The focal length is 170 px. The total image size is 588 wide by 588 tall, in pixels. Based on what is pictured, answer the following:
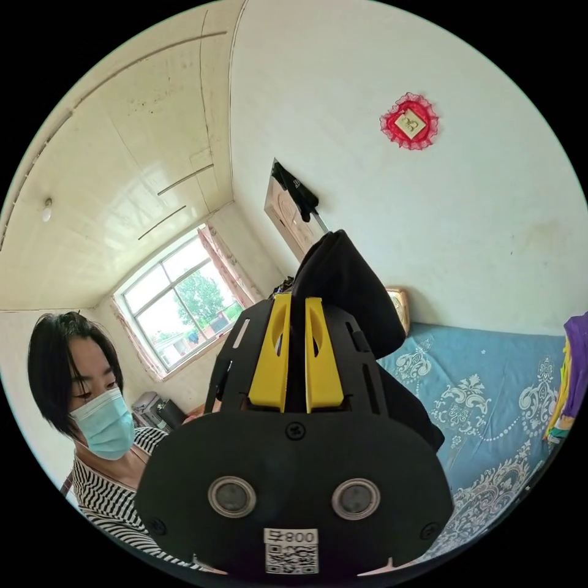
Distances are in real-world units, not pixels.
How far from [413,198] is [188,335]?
4.56 m

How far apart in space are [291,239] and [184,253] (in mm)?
2758

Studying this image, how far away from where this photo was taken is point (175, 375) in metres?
3.56

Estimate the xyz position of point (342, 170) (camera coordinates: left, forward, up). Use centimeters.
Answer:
(-28.4, 87.9, 80.8)

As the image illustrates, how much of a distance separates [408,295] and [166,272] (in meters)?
4.46

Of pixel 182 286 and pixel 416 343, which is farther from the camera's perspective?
pixel 182 286

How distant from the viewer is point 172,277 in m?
3.37

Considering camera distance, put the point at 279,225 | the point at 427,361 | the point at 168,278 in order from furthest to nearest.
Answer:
the point at 168,278 → the point at 279,225 → the point at 427,361

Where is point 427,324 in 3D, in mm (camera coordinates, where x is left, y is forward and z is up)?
(-951, 1036, -182)

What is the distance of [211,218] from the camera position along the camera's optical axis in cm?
315.6

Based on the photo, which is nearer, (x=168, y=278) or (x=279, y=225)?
(x=279, y=225)

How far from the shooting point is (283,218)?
204.5 cm

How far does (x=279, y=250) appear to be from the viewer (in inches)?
113.56

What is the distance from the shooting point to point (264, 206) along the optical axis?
2.13 meters

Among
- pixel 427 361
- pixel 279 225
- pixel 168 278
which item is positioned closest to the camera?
pixel 427 361

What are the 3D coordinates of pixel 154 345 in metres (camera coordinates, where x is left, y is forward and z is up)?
(3.594, 3.391, -1.156)

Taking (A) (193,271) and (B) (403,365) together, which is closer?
(B) (403,365)

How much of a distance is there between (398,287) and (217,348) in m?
3.87

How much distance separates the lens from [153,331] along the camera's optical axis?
3.35 metres

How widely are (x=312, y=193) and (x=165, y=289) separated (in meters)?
3.88

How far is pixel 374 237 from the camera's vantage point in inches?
41.77

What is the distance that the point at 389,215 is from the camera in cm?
84.6

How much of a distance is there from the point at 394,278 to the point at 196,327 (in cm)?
406.1
